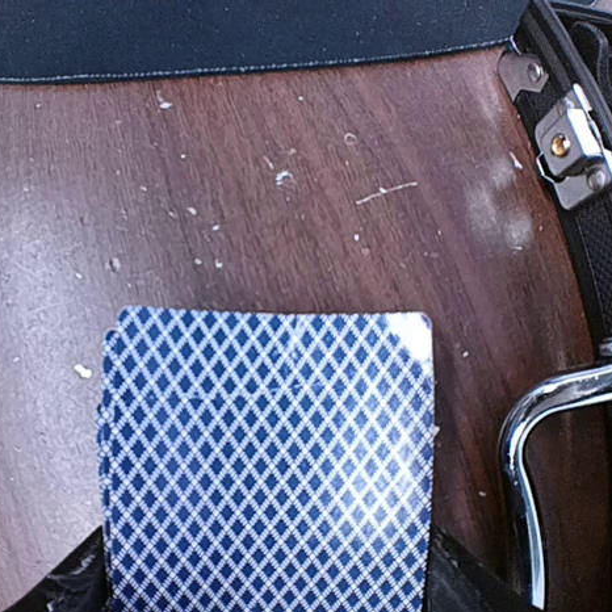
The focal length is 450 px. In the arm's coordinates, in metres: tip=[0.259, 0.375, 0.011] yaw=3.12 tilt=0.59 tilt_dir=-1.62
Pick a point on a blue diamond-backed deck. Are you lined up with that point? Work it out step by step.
Blue diamond-backed deck: at (268, 460)
Spot straight below the gripper: (268, 551)
Offset right in the image ≈ 0.000 m
Offset up in the image ≈ 0.025 m
Image right, in the arm's axes = (cos(yaw), sin(yaw)) = (cos(3.12), sin(3.12)) = (-1.000, 0.022)
Image up, in the arm's axes = (-sin(yaw), cos(yaw)) = (-0.022, -1.000)
Move = offset right × image right + offset up × image up = 0.000 × (-1.000, 0.022) + 0.025 × (-0.022, -1.000) = (-0.001, -0.025) m
Target = tip + move = (0.259, 0.375) + (-0.001, -0.025) = (0.258, 0.350) m
Length of the move = √((-0.001)² + (-0.025)²) = 0.025 m
Lined up (within 0.02 m)? 0.025 ≥ 0.02, so no
